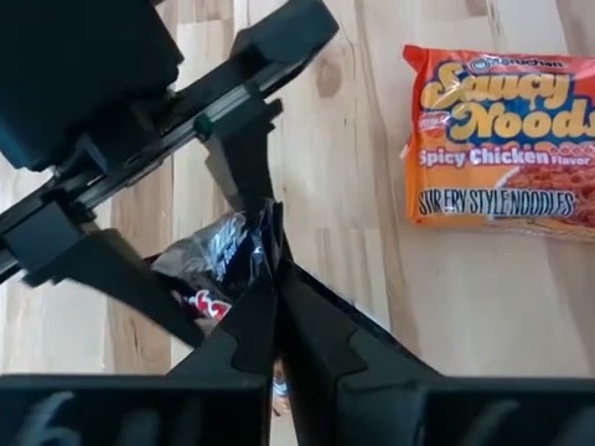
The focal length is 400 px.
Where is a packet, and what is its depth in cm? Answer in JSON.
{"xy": [520, 156], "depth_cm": 21.3}
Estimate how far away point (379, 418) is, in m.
0.05
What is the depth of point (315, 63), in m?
0.28
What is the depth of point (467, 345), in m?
0.23
